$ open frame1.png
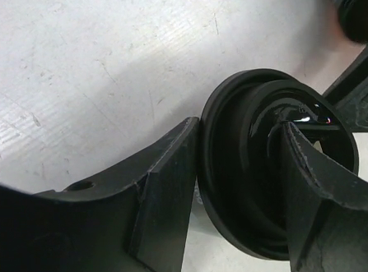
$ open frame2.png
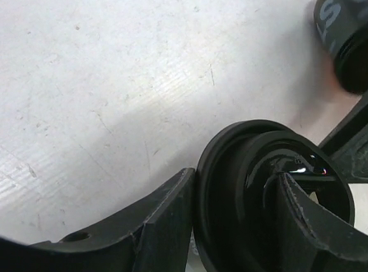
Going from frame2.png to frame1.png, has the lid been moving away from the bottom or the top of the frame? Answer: The bottom.
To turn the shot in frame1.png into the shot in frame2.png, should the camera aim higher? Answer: Yes.
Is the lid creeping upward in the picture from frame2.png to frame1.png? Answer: Yes.
